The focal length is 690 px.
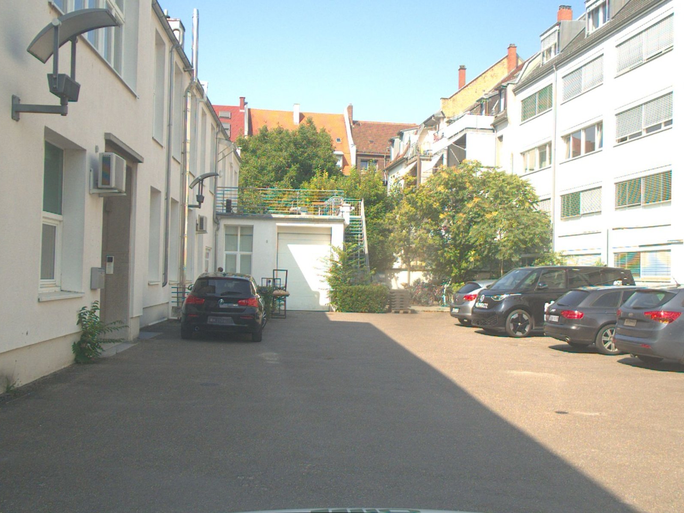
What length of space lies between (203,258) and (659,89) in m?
20.1

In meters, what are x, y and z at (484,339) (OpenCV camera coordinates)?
(3.58, 1.98, 17.45)

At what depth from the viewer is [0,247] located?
7.50m

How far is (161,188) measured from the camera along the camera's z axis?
740 inches

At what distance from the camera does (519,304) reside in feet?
62.8

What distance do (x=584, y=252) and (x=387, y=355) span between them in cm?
2472

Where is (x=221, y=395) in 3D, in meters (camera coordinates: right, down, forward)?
(-1.44, 1.59, 8.27)

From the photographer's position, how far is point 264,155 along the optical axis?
6210 centimetres

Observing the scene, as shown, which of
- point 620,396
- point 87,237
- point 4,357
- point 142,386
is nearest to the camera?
point 4,357

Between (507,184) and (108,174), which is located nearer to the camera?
(108,174)

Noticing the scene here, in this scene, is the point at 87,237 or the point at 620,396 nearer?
the point at 620,396

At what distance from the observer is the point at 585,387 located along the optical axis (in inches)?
391

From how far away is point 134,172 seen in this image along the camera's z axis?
44.9 feet

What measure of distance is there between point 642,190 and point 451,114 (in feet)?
93.1

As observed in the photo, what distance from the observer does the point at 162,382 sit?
9.06 meters

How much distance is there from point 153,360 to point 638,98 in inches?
1046

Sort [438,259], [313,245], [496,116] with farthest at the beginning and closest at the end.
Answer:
[496,116] → [438,259] → [313,245]

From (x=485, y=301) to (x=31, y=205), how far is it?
13.7 m

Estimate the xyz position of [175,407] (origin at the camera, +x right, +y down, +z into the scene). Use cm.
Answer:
(-181, 156, 747)

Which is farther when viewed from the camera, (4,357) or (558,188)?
(558,188)

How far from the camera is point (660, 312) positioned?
12.1m

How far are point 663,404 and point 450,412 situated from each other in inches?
116

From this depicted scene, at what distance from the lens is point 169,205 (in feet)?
63.9
